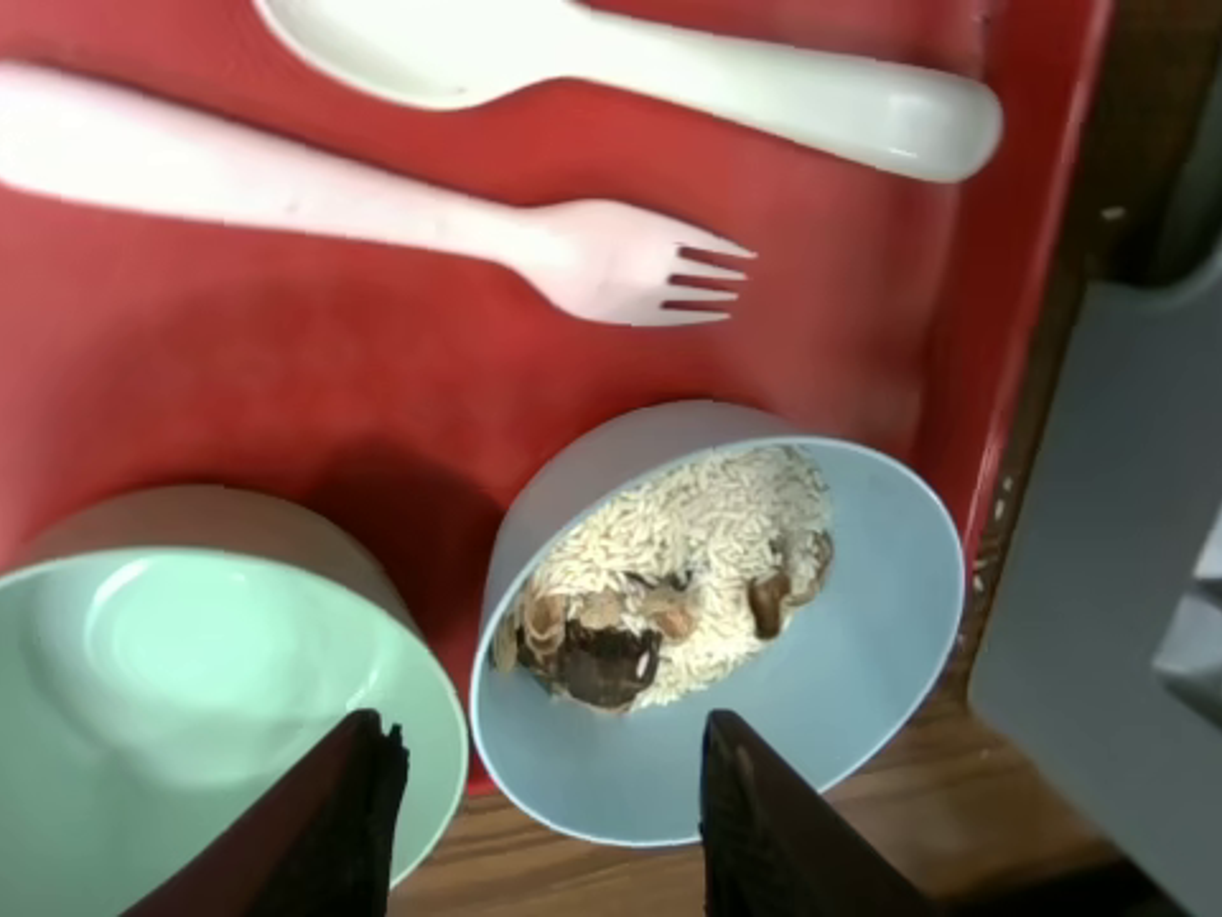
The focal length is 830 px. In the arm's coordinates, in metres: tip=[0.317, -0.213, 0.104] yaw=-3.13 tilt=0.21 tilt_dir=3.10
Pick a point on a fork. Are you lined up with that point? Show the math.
Fork: pixel (347, 207)
Going straight down, the gripper lands at: (448, 394)
Gap right in the image ≈ -0.019 m
Gap up in the image ≈ 0.043 m
Image right, in the arm's axes = (cos(yaw), sin(yaw)) = (cos(-3.13), sin(-3.13)) = (-1.000, -0.012)
Image up, in the arm's axes = (-sin(yaw), cos(yaw)) = (0.012, -1.000)
Move = gap right * image right + gap up * image up = -0.019 * (-1.000, -0.012) + 0.043 * (0.012, -1.000) = (0.020, -0.043) m
Target = tip + move = (0.317, -0.213) + (0.020, -0.043) = (0.337, -0.256) m
Length of the move = sqrt(0.020^2 + (-0.043)^2) = 0.047 m
Lined up (within 0.02 m)? 0.047 >= 0.02, so no
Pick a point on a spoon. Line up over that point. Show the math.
Spoon: pixel (625, 62)
Going straight down, the gripper lands at: (448, 394)
Gap right in the image ≈ 0.036 m
Gap up in the image ≈ 0.071 m
Image right, in the arm's axes = (cos(yaw), sin(yaw)) = (cos(-3.13), sin(-3.13)) = (-1.000, -0.012)
Image up, in the arm's axes = (-sin(yaw), cos(yaw)) = (0.012, -1.000)
Move = gap right * image right + gap up * image up = 0.036 * (-1.000, -0.012) + 0.071 * (0.012, -1.000) = (-0.035, -0.071) m
Target = tip + move = (0.317, -0.213) + (-0.035, -0.071) = (0.282, -0.284) m
Length of the move = sqrt((-0.035)^2 + (-0.071)^2) = 0.079 m
Lined up before moving (within 0.02 m)? 0.079 >= 0.02, so no
